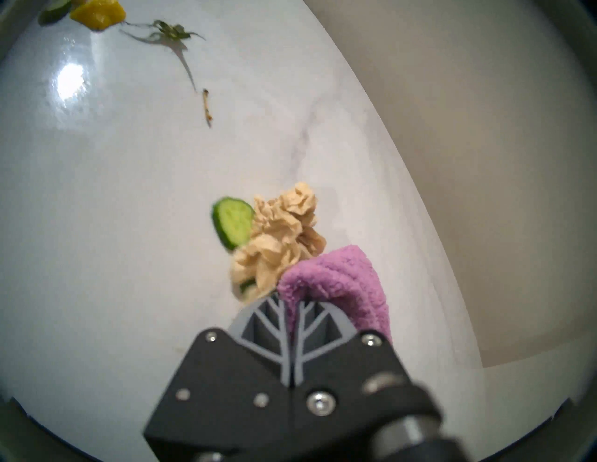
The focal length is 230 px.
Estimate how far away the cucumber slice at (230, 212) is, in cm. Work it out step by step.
True span ≈ 2.7 cm
Opposite edges: (222, 197), (245, 242)
Span in pixels = sqrt((245 - 222)^2 + (242 - 197)^2) = 51 px
Distance = focal length * true span / span in pixels = 230 * 2.7 / 51 = 12.2 cm
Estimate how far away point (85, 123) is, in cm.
7.9
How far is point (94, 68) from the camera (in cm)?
8.7
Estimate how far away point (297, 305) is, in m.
0.10
